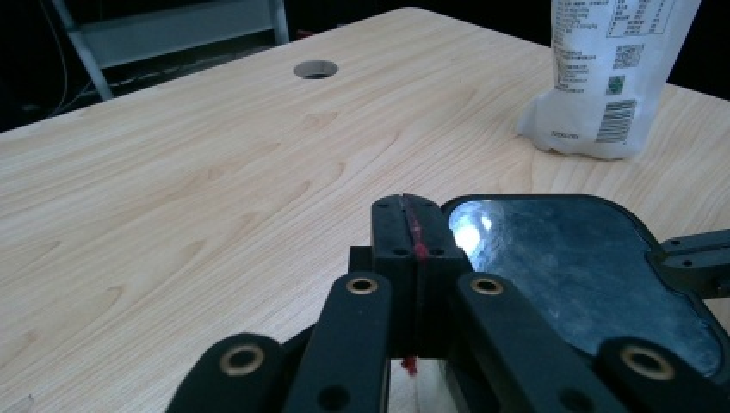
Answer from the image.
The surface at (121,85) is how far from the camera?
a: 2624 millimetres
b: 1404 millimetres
b: 1404 millimetres
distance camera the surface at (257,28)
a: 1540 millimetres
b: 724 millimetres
a: 1540 millimetres
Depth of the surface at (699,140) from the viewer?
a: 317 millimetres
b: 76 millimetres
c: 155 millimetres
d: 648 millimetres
a: 317 millimetres
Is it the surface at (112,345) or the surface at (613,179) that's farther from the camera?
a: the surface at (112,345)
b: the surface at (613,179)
b: the surface at (613,179)
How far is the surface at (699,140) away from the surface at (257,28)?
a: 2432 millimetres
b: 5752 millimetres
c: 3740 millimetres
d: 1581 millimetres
d: 1581 millimetres
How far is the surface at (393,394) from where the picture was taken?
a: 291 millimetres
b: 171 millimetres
b: 171 millimetres
